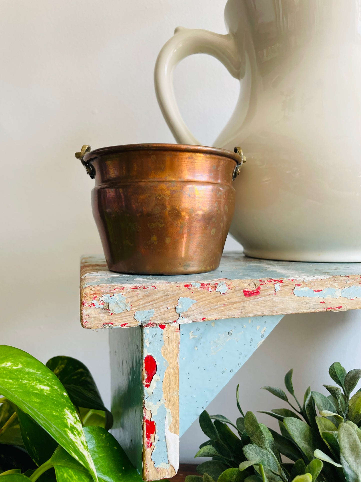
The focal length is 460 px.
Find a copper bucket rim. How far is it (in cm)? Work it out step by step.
Pixel: (162, 148)
Edges: (88, 152), (238, 153)
Span in the image = √((238 - 88)² + (153 - 152)²) = 150 px
Actual span ≈ 10.5 cm
Depth = focal length · actual span / span in the image = 460 · 10.5 / 150 = 32.2 cm
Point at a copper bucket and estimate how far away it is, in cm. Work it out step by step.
Pixel: (162, 204)
Edges: (91, 197), (233, 212)
Span in the image = √((233 - 91)² + (212 - 197)²) = 143 px
Actual span ≈ 10.1 cm
Depth = focal length · actual span / span in the image = 460 · 10.1 / 143 = 32.5 cm
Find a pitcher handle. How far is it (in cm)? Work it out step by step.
Pixel: (179, 53)
Edges: (165, 120), (210, 32)
Span in the image = √((210 - 165)² + (120 - 32)²) = 99 px
Actual span ≈ 9.0 cm
Depth = focal length · actual span / span in the image = 460 · 9.0 / 99 = 41.8 cm
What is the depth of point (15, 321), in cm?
62.2
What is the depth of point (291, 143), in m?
0.369
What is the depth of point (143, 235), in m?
0.320
